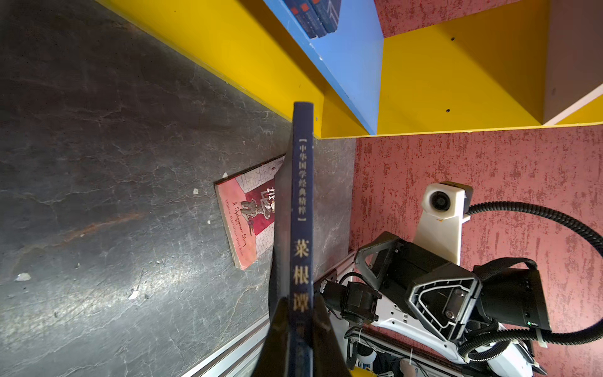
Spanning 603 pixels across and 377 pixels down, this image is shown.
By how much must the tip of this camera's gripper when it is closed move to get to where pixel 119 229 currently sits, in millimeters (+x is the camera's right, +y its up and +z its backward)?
(-170, 13, -107)

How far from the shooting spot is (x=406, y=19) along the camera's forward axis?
0.666 metres

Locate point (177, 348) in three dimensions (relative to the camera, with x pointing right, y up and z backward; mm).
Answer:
(-147, -182, -256)

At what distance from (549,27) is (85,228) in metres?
0.651

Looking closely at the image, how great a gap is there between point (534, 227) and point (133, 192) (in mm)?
942

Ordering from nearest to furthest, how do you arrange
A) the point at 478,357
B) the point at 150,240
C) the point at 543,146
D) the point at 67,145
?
the point at 67,145
the point at 150,240
the point at 478,357
the point at 543,146

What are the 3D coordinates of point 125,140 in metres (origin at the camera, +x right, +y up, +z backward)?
(-0.165, 0.042, -0.201)

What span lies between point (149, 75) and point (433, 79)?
0.466 m

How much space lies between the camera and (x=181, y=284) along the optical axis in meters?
0.256

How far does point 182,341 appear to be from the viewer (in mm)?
262

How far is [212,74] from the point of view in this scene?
0.908 ft

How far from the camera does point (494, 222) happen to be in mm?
656

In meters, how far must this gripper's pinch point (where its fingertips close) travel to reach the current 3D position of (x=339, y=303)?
0.510

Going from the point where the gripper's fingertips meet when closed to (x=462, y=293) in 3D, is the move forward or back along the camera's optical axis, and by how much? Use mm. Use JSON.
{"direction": "forward", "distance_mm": 102}

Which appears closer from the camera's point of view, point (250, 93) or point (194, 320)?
point (194, 320)

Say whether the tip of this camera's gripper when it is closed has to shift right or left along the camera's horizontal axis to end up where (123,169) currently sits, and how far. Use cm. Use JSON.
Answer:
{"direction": "left", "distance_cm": 16.6}

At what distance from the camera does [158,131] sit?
0.226 m

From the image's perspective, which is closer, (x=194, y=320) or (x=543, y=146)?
(x=194, y=320)

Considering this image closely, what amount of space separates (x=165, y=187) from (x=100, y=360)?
159 mm

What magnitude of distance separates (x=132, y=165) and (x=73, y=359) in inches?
6.37

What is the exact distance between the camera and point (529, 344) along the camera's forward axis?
1.177 feet

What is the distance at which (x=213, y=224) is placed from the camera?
0.291 metres

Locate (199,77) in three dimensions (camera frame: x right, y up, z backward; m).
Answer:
(-0.123, 0.126, -0.261)

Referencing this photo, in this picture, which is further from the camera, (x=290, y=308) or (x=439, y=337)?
(x=439, y=337)

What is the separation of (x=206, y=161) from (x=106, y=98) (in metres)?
0.111

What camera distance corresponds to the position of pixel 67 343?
0.176 meters

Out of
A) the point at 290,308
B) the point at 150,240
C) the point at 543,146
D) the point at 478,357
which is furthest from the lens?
the point at 543,146
